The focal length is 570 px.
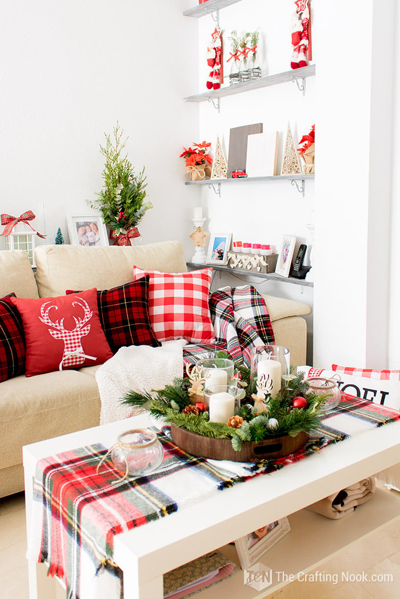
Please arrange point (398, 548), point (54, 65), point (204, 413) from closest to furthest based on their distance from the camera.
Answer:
1. point (204, 413)
2. point (398, 548)
3. point (54, 65)

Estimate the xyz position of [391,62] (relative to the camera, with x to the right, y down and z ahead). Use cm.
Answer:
(83, -103, 249)

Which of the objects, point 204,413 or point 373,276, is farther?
point 373,276

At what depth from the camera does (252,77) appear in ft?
10.9

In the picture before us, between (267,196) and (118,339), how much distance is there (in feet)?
4.67

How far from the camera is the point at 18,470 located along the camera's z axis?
80.3 inches

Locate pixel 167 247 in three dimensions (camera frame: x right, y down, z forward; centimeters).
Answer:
(-17, -28, 311)

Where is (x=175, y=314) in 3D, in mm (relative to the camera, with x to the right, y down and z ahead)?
(-117, 73, 2754)

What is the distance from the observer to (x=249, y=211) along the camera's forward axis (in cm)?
361

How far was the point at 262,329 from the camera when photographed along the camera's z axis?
9.02 feet

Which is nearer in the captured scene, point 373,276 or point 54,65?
point 373,276

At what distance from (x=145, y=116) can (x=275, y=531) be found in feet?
9.40

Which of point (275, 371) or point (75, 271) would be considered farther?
point (75, 271)

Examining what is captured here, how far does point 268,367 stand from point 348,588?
718 millimetres

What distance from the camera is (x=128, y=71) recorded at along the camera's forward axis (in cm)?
351

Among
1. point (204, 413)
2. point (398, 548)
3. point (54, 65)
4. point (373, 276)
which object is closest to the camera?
point (204, 413)

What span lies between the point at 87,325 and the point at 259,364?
118 centimetres

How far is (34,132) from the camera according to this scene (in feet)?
10.5

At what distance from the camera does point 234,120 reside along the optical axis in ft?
11.9

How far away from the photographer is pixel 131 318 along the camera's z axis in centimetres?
263

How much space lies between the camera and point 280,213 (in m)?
3.39

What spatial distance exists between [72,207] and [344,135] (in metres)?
1.64

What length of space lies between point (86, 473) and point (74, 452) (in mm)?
131
